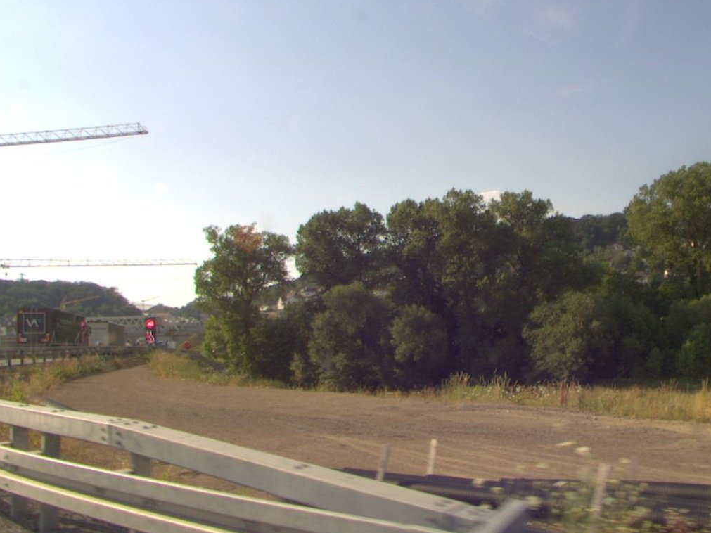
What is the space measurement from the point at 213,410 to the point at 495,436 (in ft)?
27.2

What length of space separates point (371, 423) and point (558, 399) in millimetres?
8478

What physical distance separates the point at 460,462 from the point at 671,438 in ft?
19.2

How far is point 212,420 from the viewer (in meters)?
17.0

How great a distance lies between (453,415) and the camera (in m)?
18.2

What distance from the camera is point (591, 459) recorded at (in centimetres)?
1191

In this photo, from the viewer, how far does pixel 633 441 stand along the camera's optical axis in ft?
45.7

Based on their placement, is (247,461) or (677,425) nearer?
(247,461)

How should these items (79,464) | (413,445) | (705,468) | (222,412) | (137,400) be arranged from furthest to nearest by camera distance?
(137,400)
(222,412)
(413,445)
(705,468)
(79,464)

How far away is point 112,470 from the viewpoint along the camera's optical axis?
10109 mm

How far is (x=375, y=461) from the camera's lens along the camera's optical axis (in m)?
11.7

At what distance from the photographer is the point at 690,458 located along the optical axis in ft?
39.2

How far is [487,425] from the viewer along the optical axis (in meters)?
16.0

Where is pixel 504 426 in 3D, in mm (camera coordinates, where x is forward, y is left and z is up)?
(16004, -3575, -3656)

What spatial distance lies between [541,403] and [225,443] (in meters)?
12.7

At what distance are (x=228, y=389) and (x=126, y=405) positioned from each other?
19.4 ft

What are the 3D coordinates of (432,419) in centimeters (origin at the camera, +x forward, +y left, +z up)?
(1730, -197, -375)

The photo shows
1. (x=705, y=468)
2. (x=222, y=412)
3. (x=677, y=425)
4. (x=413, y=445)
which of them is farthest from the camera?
(x=222, y=412)

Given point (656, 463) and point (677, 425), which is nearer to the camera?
point (656, 463)

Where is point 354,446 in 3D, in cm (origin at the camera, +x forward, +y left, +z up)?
(1325, 2, -335)

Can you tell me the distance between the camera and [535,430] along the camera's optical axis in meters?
15.2

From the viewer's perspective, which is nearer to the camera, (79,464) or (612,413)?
(79,464)

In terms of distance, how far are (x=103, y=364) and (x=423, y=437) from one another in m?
33.8
